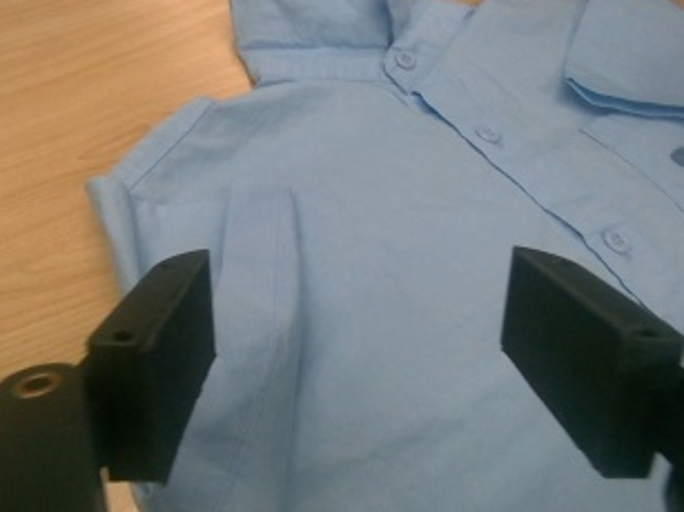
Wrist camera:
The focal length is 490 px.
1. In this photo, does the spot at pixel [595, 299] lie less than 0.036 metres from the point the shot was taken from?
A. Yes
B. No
B. No
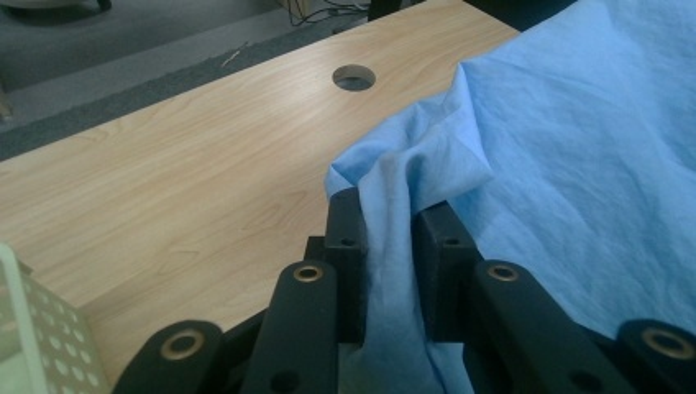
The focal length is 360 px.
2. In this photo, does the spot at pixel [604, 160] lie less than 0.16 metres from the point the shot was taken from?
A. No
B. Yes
B. Yes
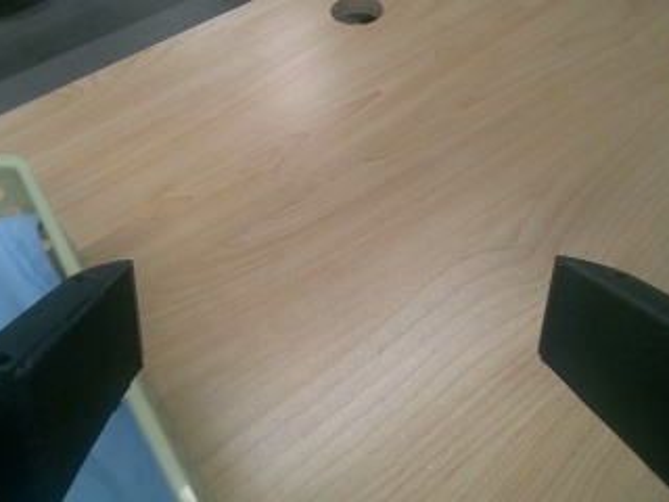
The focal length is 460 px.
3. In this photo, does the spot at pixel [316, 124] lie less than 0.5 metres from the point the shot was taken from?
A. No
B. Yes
B. Yes
